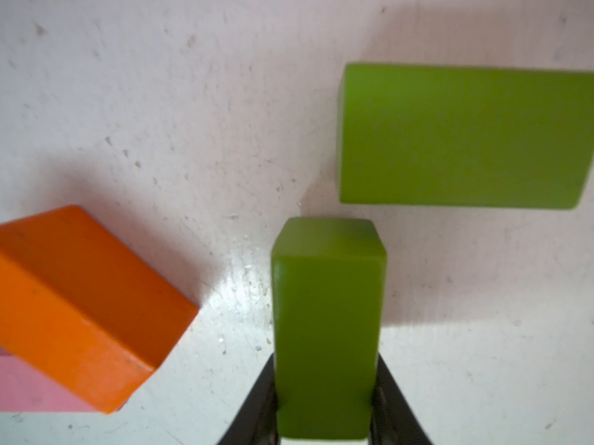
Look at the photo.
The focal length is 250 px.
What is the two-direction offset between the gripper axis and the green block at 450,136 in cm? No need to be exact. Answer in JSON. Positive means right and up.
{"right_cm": 3, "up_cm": 8}
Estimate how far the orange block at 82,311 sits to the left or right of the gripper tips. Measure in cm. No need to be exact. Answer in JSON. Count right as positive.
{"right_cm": -7}
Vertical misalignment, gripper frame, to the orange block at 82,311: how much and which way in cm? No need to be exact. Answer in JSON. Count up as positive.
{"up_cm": 3}
